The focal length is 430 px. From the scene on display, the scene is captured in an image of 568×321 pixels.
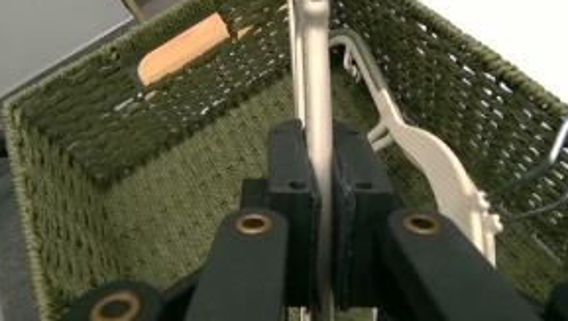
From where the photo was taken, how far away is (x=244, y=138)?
36.6 centimetres

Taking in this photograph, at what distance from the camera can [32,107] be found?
0.29m

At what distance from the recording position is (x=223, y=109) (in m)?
0.39

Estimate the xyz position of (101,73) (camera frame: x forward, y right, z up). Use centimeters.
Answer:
(30.1, -13.3, 6.3)

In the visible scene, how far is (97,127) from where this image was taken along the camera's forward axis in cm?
33.2

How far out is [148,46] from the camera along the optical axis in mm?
305

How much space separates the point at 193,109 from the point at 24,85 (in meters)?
1.27

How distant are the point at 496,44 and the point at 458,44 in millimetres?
162

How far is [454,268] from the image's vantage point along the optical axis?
6.3 cm

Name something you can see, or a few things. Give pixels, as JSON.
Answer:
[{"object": "wire hook", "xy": [567, 128]}, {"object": "white hanger", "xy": [315, 56]}]

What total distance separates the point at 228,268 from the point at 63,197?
0.860 feet

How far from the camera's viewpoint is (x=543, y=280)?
0.27 meters

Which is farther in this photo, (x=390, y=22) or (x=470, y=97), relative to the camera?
(x=390, y=22)

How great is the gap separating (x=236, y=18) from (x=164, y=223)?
0.570ft

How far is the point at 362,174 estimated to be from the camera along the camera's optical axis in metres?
0.09

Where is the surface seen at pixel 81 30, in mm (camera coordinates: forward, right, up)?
(1345, -664, 424)

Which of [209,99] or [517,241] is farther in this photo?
[209,99]

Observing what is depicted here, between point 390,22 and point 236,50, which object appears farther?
point 236,50
